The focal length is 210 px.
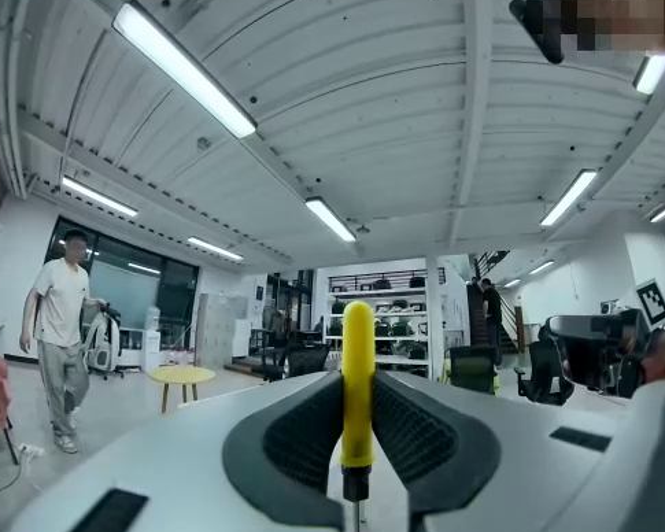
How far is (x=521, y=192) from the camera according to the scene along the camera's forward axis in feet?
7.069

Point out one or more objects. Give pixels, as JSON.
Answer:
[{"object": "screwdriver", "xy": [358, 395]}]

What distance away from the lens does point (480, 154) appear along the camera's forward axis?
1.746 m

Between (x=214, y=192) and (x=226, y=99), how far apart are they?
195.4 cm

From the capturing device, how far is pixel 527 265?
4.474 m

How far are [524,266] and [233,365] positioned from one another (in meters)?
8.480

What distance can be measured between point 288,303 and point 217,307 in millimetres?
1979

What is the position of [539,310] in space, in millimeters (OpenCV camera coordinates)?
(5995, 1304, 4284)

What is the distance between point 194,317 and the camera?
4915 mm

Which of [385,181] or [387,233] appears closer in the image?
[385,181]

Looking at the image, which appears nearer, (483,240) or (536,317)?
(483,240)

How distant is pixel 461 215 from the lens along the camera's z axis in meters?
2.699

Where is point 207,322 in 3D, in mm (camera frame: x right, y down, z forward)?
(-3112, 1390, 4712)

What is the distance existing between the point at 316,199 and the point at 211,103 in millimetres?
1380

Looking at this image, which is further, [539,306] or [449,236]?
[539,306]

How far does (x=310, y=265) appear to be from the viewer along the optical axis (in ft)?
17.453

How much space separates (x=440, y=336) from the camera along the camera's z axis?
3334mm

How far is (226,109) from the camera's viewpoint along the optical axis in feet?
3.793
